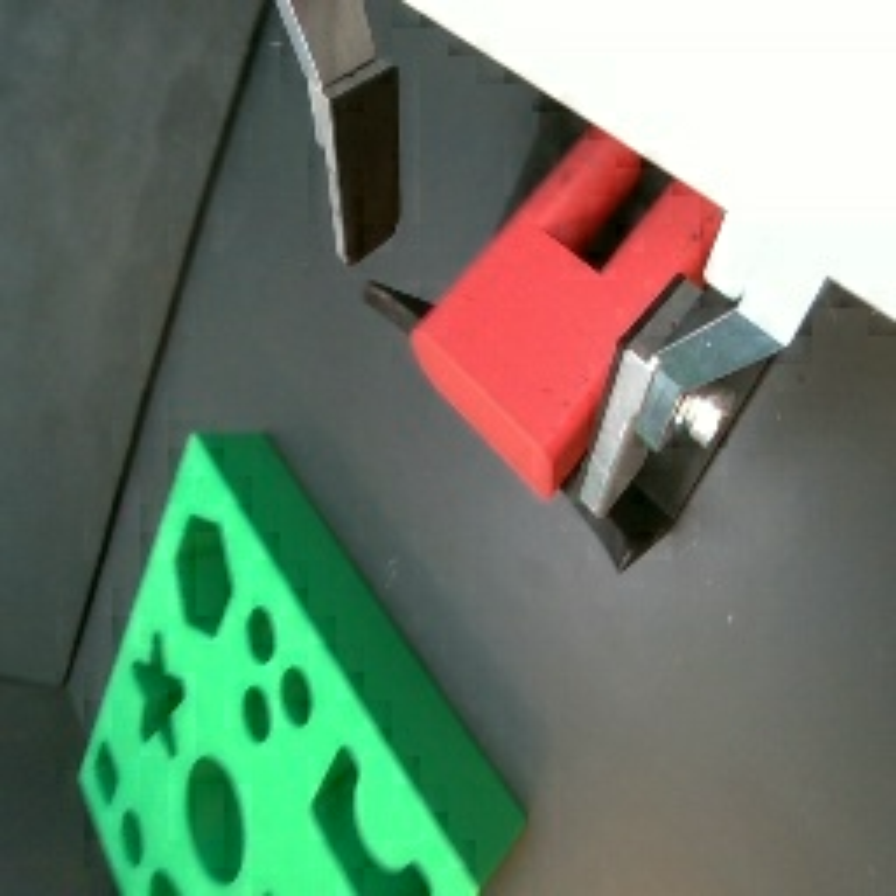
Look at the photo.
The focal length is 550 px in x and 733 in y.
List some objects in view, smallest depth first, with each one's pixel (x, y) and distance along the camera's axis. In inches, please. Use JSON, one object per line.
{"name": "red plastic block", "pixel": [523, 344], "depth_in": 6.9}
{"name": "green shape sorter board", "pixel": [264, 726], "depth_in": 11.7}

